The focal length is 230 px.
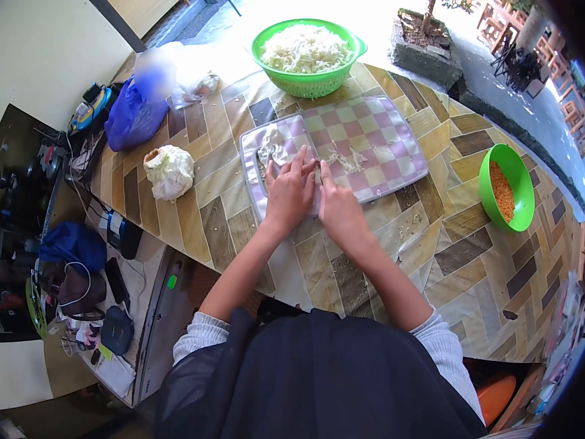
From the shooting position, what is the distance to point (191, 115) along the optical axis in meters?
0.485

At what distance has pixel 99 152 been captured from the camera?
0.500m

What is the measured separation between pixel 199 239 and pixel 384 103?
19.37 inches

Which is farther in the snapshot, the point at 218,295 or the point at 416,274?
the point at 416,274

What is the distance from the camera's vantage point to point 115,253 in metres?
0.635

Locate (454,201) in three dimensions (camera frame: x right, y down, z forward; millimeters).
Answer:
(353, -36, 393)

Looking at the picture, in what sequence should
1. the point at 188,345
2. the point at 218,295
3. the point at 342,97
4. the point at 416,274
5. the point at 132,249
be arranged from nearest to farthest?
1. the point at 188,345
2. the point at 218,295
3. the point at 416,274
4. the point at 342,97
5. the point at 132,249

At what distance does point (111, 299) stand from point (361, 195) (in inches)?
35.35

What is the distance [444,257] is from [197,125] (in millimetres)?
626

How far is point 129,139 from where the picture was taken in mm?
422

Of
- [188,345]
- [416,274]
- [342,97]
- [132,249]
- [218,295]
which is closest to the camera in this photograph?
[188,345]

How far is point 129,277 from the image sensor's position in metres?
0.618

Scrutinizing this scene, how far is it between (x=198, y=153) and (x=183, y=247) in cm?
21.1

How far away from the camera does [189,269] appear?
0.771 metres

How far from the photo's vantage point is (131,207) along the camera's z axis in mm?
454

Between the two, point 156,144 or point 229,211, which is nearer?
point 229,211

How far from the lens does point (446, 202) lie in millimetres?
394

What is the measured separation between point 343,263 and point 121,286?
2.465 ft

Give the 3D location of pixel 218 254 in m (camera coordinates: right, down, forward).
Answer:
(-0.142, 0.069, 0.414)

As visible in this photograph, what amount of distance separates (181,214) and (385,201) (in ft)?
1.365

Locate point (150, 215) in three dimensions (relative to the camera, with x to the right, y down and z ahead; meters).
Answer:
(-0.326, -0.007, 0.443)

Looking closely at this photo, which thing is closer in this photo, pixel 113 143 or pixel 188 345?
pixel 188 345

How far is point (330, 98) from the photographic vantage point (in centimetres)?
45.3
